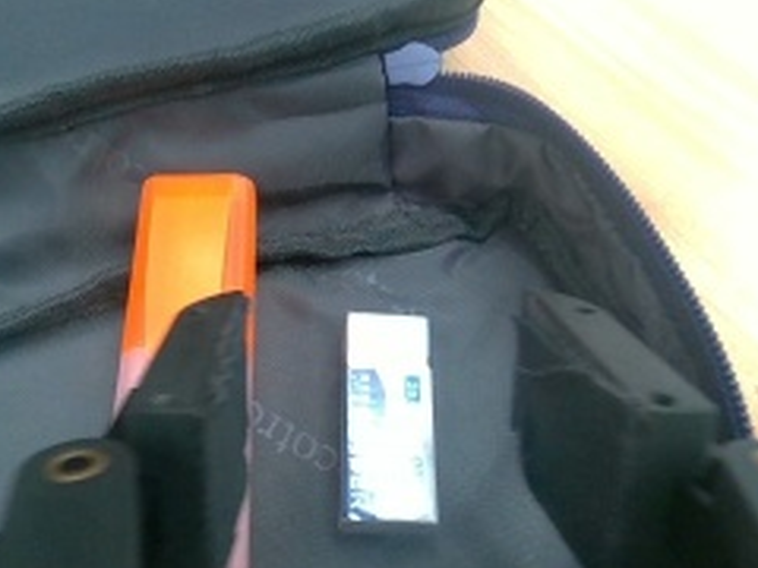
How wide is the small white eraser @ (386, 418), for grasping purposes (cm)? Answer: Approx. 1.6 centimetres.
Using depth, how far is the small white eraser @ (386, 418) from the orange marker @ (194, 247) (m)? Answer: Approx. 0.049 metres.
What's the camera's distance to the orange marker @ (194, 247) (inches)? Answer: Approx. 5.2 inches.
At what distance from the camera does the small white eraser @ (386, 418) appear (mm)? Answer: Approx. 132 millimetres.
